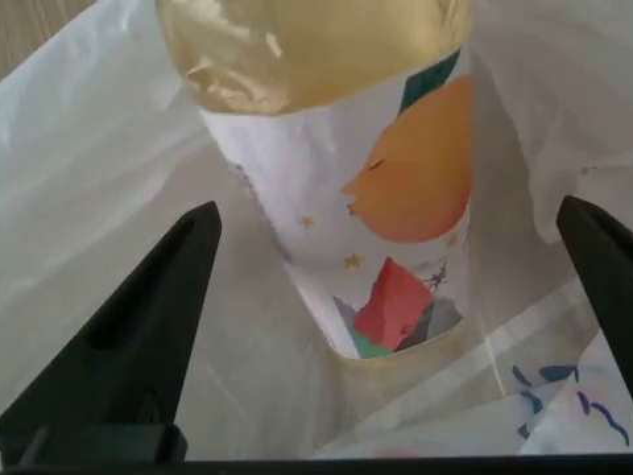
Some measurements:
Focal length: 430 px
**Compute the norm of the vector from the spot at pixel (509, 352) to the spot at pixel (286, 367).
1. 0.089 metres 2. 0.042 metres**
1. 0.089 metres

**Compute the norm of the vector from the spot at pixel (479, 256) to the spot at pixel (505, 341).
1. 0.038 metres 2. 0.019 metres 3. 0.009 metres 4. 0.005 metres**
1. 0.038 metres

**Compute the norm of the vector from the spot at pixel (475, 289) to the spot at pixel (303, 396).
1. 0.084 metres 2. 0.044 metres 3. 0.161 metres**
1. 0.084 metres

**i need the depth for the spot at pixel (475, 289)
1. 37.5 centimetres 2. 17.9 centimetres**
2. 17.9 centimetres

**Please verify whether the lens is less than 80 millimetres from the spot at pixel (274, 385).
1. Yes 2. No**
2. No

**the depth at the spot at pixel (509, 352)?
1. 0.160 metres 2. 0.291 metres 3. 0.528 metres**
1. 0.160 metres

